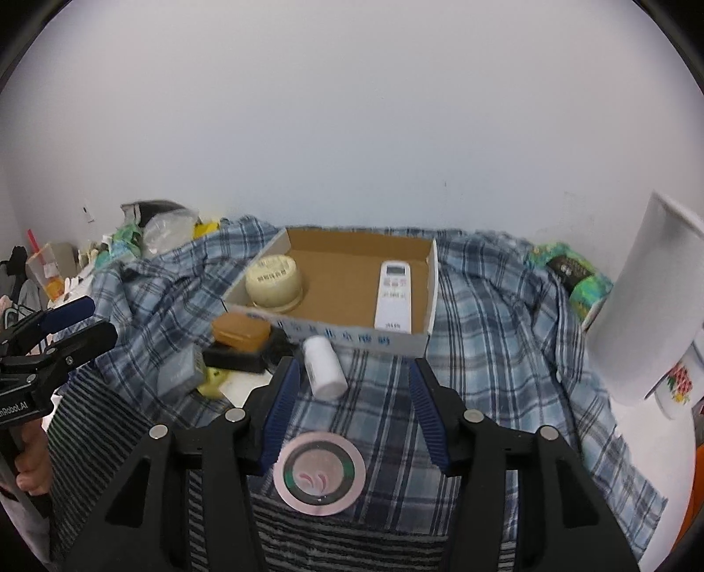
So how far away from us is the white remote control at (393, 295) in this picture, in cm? Approx. 32.2 cm.
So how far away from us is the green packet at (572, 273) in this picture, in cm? Approx. 27.0 cm.
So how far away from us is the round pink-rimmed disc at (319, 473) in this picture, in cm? Approx. 17.2 cm.
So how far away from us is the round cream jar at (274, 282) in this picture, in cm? Approx. 30.5 cm.
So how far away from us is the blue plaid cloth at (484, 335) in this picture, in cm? Approx. 27.3 cm.
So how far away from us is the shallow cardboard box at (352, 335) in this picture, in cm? Approx. 26.7 cm.
